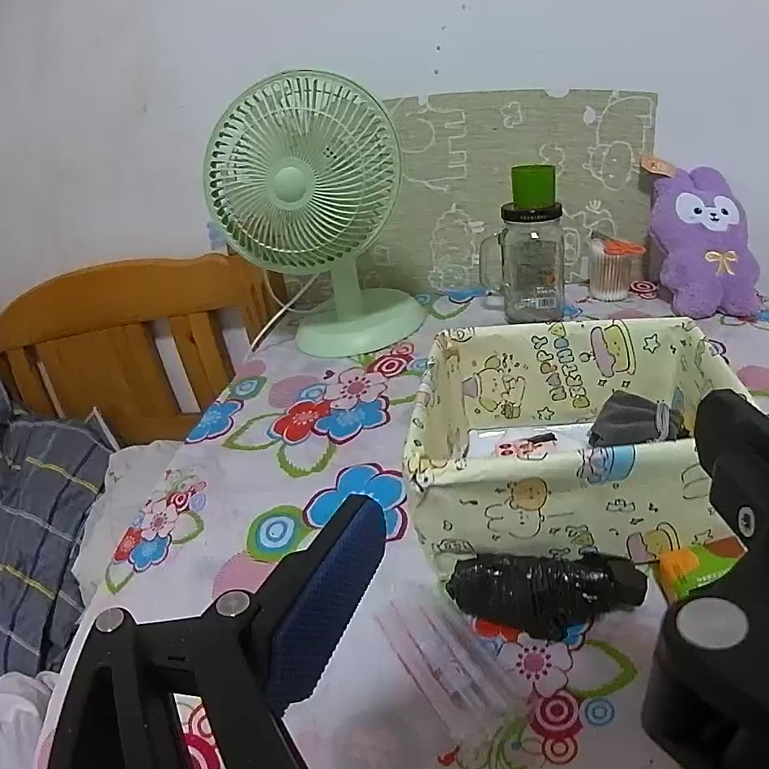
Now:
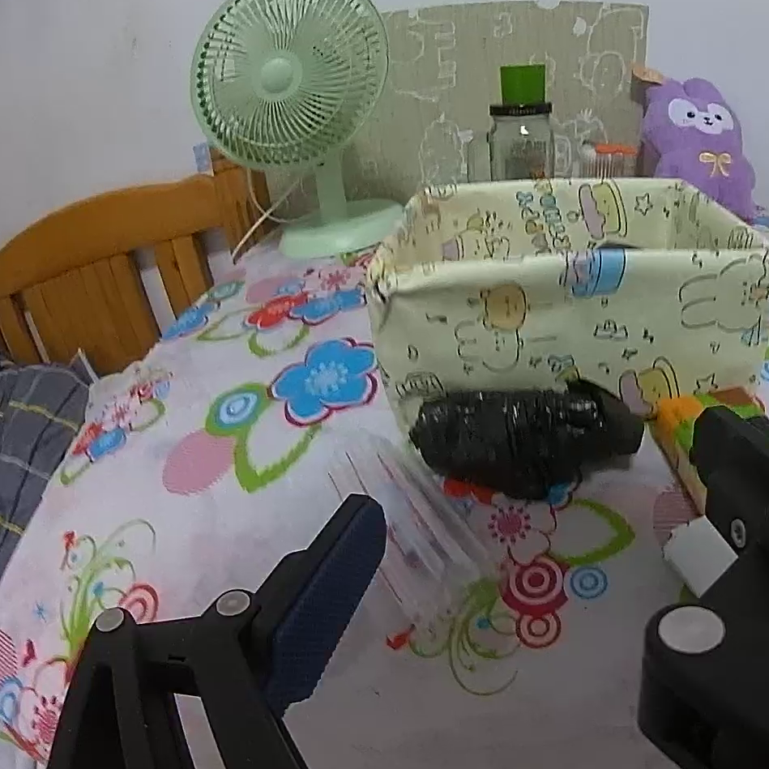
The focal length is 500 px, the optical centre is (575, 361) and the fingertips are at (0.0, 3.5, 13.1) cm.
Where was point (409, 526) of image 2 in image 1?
[451, 670]
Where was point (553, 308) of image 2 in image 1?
[570, 492]
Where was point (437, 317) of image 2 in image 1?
[469, 501]
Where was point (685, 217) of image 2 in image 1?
[691, 359]
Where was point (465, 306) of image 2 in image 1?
[494, 493]
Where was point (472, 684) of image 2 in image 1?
out of view
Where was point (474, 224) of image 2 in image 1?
[491, 364]
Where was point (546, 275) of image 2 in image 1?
[565, 470]
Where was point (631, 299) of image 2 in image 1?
[639, 483]
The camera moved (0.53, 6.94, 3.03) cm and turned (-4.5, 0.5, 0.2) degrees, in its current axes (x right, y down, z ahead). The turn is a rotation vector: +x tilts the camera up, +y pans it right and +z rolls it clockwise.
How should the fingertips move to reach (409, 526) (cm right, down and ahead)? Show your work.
Same point in image 1: (451, 670)
Lens distortion: too large to triangulate
Estimated depth ~ 18.4 cm
Right of the camera ~ -6.6 cm
Down from the camera ~ 6.6 cm
Offset = (right, down, depth) - fingertips = (-6.6, 6.6, 18.4) - (0.0, 3.5, 13.1) = (-6.6, 3.1, 5.3) cm
Between the fingers? no
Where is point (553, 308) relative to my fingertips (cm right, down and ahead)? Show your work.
Same point in image 1: (570, 492)
Lens distortion: small
Without the rotation = (570, 492) rotated by (4.5, -0.5, -0.2) degrees = (566, 451)
Shift in y = 451 - 308 = 143 px
Pixels from centre = 451 - 361 = 90 px
Depth = (focal length * move down - pixels from centre * move ahead) / shift = (500 * 6.94 - 90 * 3.03) / 143 = (3470 - 272.7) / 143 = 3197.3 / 143 = 22.4 cm
Right of the camera = (x - centre x) * depth / focal length = (553 - 575) * 22.4 / 500 = -1.0 cm
Down from the camera = (y - centre y) * depth / focal length = (308 - 361) * 22.4 / 500 = -2.4 cm
Offset = (right, down, depth) - fingertips = (-1.0, -2.4, 22.4) - (0.0, 3.5, 13.1) = (-1.0, -5.9, 9.3) cm
Between the fingers? no
